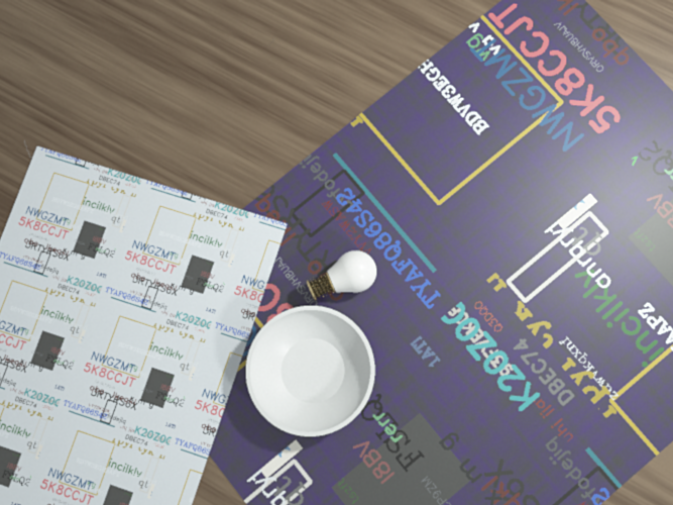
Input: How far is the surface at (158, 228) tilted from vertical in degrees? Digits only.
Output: 90
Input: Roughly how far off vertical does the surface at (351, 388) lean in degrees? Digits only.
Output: 52
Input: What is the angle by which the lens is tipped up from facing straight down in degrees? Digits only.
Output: 10
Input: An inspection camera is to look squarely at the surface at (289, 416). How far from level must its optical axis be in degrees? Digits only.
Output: 44
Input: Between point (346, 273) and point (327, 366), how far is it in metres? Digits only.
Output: 0.072
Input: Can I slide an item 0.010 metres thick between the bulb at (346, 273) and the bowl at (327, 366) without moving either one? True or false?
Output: false
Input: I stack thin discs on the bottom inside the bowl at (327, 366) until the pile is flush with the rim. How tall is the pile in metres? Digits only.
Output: 0.020
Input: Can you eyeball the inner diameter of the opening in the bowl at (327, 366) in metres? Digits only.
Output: 0.086
